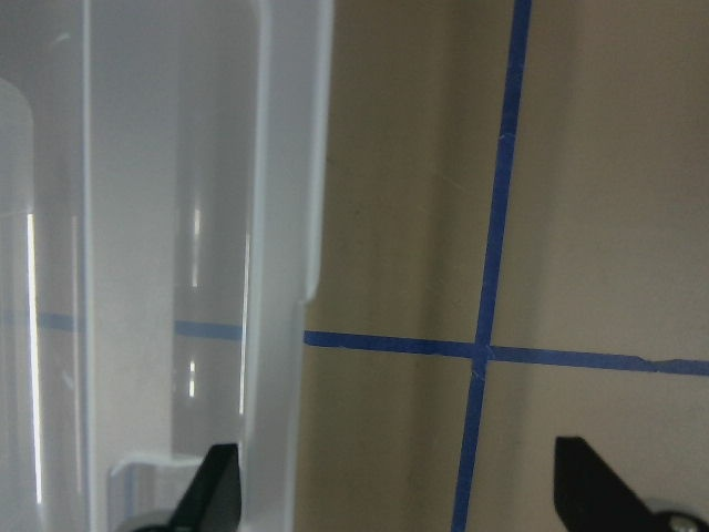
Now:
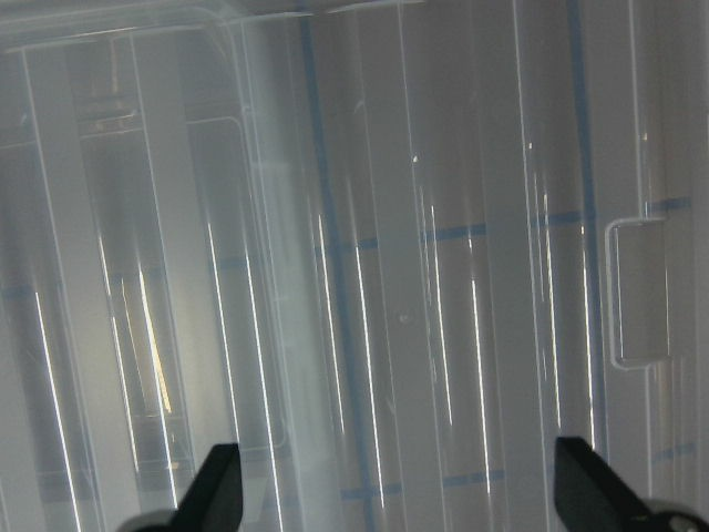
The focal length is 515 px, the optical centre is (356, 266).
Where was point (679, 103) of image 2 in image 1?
[640, 225]
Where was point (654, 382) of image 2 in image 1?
out of view
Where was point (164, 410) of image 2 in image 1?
out of view
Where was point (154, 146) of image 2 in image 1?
out of view
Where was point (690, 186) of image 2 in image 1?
[629, 342]
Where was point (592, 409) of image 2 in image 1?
out of view
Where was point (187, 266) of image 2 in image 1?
out of view
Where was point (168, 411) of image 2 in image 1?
out of view
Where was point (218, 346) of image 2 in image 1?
out of view
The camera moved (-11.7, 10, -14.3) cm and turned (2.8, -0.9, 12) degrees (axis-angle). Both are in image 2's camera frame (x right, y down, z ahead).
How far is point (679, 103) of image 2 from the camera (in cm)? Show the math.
In image 1: (640, 225)
Lens distortion: small
With the camera's turn undone = (640, 225) rotated by (-2.8, 0.9, -12) degrees = (637, 191)
Disparity in y = 191 - 103 = 88 px
Pixels from centre = 191 - 266 = -75 px
Depth = (focal length * move down - pixels from centre * move ahead) / disparity = (515 * 10 - (-75) * (-14.3)) / 88 = (5150 - 1072.5) / 88 = 4077.5 / 88 = 46.3 cm
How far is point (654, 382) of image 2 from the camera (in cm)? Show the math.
In image 1: out of view, so can't triangulate
Depth by eye: about 49.3 cm
